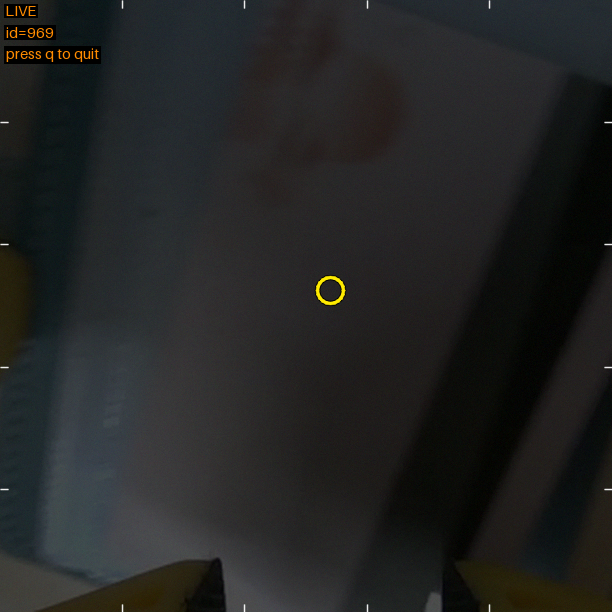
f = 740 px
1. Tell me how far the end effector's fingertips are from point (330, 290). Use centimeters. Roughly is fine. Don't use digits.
four centimetres
